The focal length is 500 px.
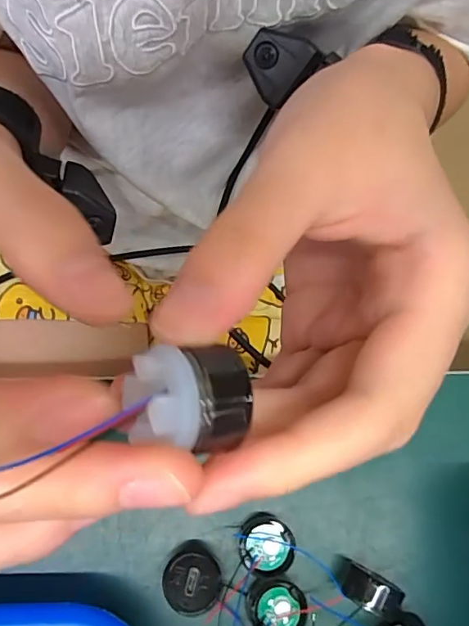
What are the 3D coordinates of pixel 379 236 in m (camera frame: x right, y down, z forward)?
(0.035, -0.018, 0.120)

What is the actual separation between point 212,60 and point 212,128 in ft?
0.127

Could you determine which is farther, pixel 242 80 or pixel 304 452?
pixel 242 80

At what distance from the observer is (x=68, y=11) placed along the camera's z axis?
211 millimetres

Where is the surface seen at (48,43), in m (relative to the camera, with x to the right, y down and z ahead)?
(-0.082, -0.119, 0.223)

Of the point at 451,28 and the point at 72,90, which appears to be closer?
the point at 72,90

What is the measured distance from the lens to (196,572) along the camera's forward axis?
0.180 metres

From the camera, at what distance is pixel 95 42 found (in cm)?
22.2

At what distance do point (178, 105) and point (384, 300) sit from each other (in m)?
0.216

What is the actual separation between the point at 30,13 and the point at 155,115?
8.2cm

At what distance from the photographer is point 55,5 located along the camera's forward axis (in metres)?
0.208

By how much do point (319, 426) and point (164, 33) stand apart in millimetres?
202

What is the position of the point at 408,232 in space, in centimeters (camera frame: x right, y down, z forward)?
(4.0, -1.8, 11.6)

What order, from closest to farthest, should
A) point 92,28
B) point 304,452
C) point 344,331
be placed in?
point 304,452
point 344,331
point 92,28

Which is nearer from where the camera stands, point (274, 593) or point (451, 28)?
point (274, 593)

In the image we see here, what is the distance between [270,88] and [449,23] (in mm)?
112

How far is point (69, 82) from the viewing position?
0.234 meters

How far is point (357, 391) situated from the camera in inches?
3.96

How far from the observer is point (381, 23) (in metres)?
0.255

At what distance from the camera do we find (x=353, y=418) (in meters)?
0.097

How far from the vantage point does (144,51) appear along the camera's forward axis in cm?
23.5

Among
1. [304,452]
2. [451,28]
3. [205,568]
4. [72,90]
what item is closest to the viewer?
[304,452]

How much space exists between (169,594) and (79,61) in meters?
0.225
